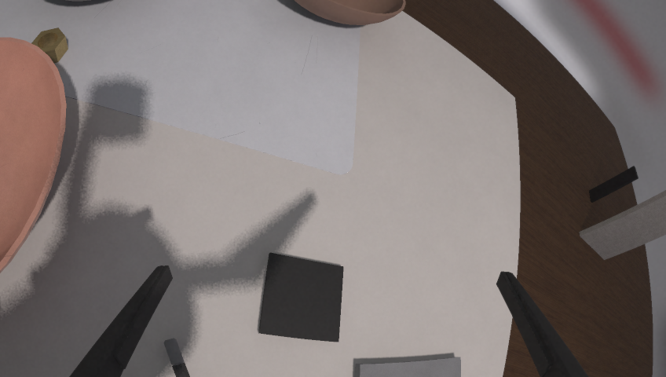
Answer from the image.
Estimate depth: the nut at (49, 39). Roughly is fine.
The distance between the lens and the nut at (49, 39) is 7 inches.

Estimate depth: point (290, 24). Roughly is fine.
The distance between the lens and point (290, 24) is 11 inches.

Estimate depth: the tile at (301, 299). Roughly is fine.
The distance between the lens and the tile at (301, 299) is 7 inches.

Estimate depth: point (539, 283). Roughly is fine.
The distance between the lens and point (539, 283) is 63 inches.

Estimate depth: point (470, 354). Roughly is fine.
The distance between the lens and point (470, 354) is 8 inches.

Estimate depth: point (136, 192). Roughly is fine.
The distance between the lens and point (136, 192) is 7 inches.

